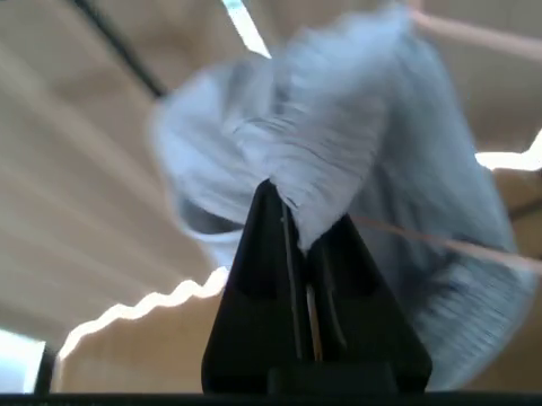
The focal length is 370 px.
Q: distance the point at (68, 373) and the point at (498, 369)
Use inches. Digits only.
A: 62.8
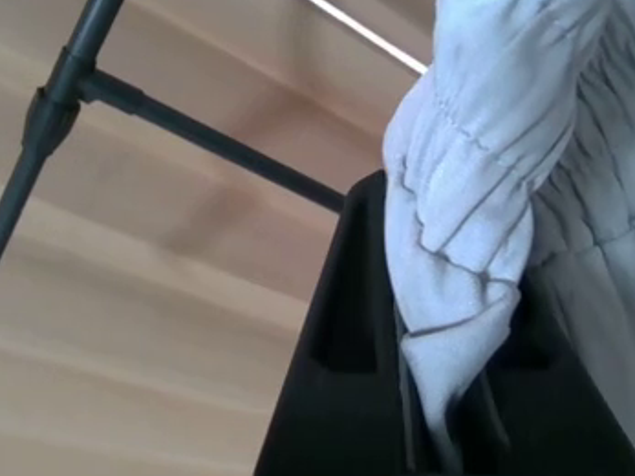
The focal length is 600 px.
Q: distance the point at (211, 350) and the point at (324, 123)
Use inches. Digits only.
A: 16.8
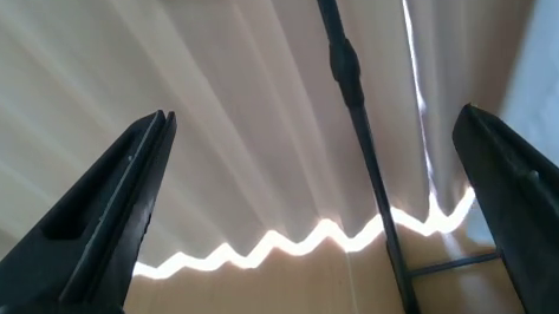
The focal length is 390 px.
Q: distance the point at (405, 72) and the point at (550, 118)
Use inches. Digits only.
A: 10.7
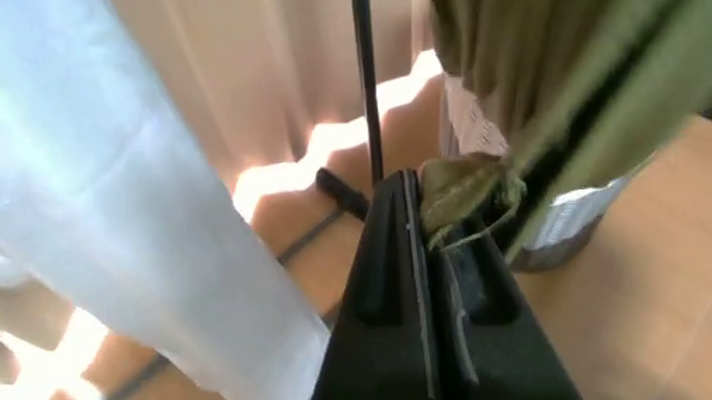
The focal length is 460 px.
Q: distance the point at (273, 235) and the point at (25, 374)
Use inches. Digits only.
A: 18.9
